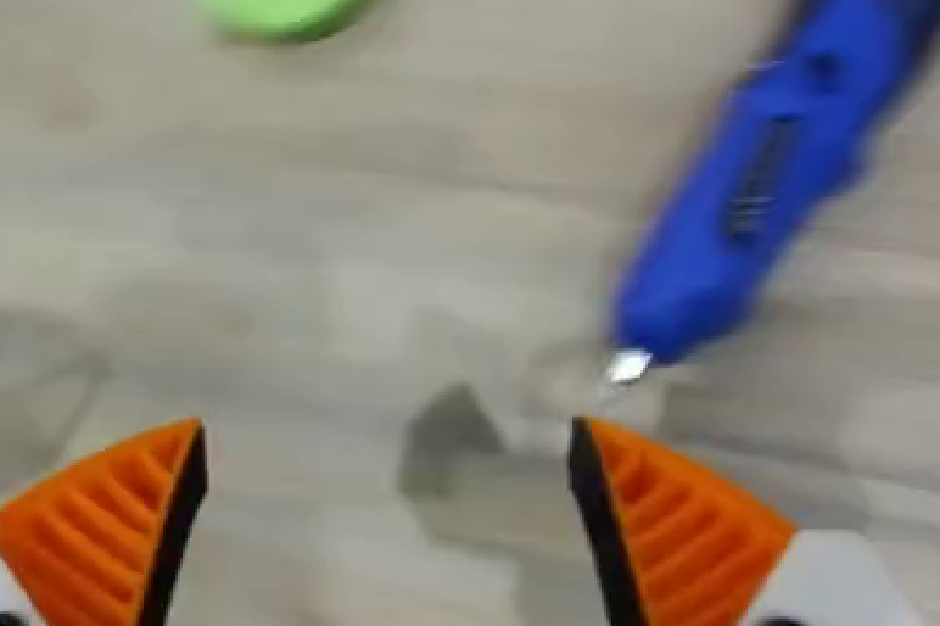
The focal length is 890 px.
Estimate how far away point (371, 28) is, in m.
0.39
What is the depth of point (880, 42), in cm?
31.1
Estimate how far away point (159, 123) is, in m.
0.42
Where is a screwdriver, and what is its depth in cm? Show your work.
Position in the image: (787, 144)
Opposite edges: (708, 131), (824, 202)
Size in the image = sqrt((824 - 708)^2 + (202 - 131)^2) = 136 px
Physical size ≈ 4.9 cm
Distance from the camera = focal length * physical size / size in the image = 890 * 4.9 / 136 = 32.1 cm
